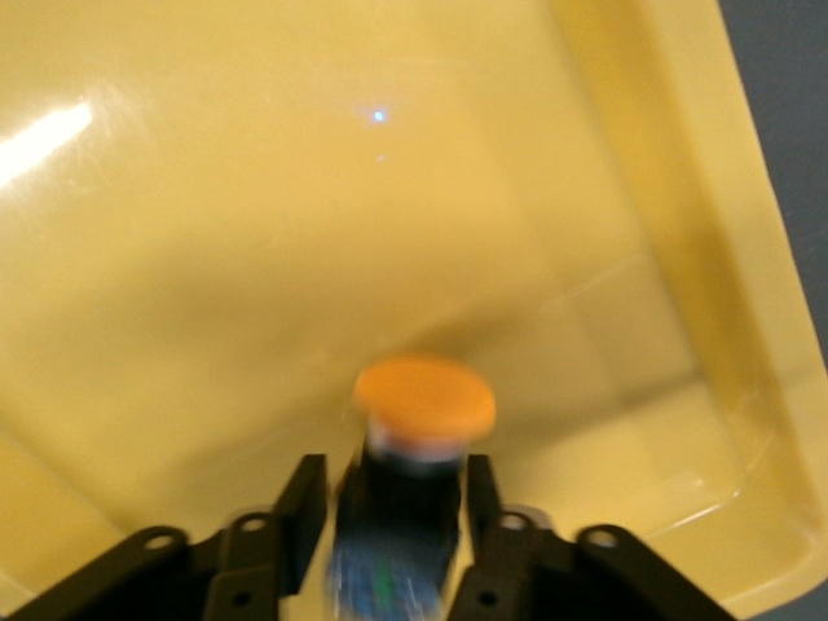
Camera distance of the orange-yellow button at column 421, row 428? Approximately 12.9 centimeters
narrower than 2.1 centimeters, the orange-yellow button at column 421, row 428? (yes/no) No
